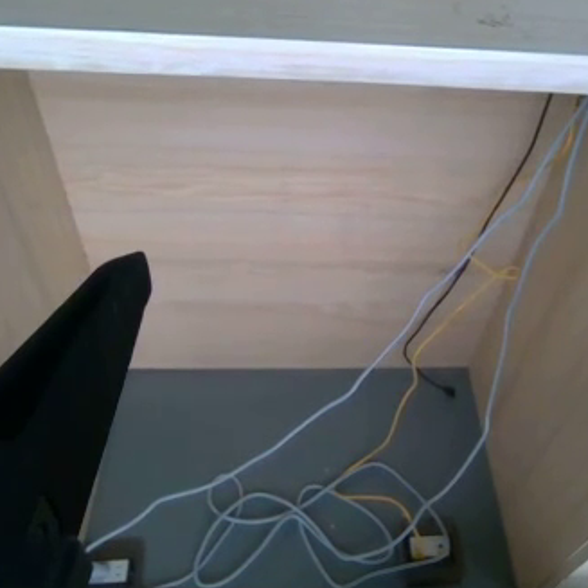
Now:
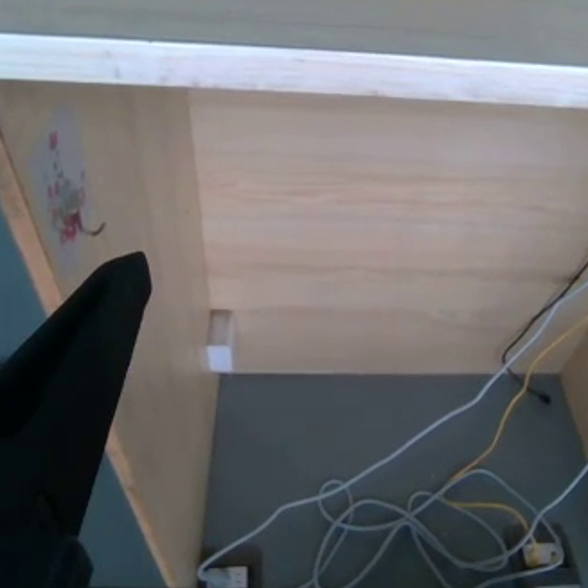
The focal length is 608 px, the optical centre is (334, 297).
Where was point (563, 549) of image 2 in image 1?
[450, 541]
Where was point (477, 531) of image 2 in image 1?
[365, 523]
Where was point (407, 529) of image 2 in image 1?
[293, 522]
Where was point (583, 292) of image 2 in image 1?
[464, 283]
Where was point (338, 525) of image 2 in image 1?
[224, 519]
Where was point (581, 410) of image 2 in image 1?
[482, 404]
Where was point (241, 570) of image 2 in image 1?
[122, 563]
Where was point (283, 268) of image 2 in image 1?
[163, 261]
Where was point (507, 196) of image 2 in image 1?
[374, 187]
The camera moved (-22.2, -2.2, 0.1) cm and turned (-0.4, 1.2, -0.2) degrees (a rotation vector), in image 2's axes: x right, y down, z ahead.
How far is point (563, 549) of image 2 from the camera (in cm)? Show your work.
Same point in image 1: (450, 541)
Lens distortion: small
With the camera's turn undone = (450, 541) rotated by (0.4, -1.2, 0.2) degrees = (436, 536)
Disparity in x = 436 − 563 = -127 px
Pixels from centre = 436 − 334 = 102 px
Depth = (focal length × move right − pixels from centre × move ahead) ÷ disparity = (608 × (-22.2) − 102 × 0.1) ÷ (-127) = (-13497.6 − 10.2) ÷ (-127) = -13507.8 ÷ (-127) = 106.4 cm
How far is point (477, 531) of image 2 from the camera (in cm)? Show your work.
Same point in image 1: (365, 523)
Lens distortion: small
With the camera's turn undone = (365, 523) rotated by (0.4, -1.2, 0.2) degrees = (351, 518)
Disparity in x = 351 − 477 = -126 px
Pixels from centre = 351 − 334 = 17 px
Depth = (focal length × move right − pixels from centre × move ahead) ÷ disparity = (608 × (-22.2) − 17 × 0.1) ÷ (-126) = (-13497.6 − 1.7) ÷ (-126) = -13499.3 ÷ (-126) = 107.1 cm
